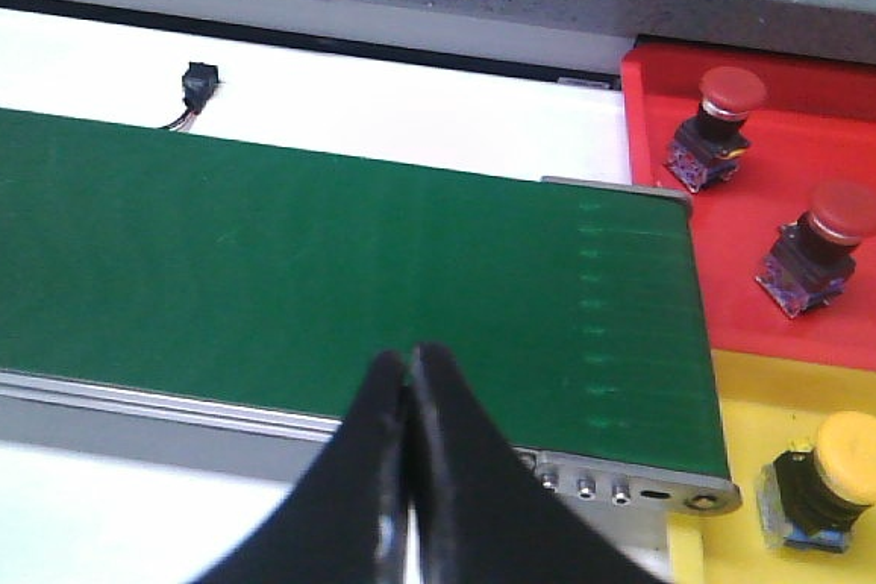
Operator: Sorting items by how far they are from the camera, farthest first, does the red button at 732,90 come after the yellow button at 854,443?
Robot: no
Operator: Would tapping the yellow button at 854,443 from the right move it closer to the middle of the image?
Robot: yes
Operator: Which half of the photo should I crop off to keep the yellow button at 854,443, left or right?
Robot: left
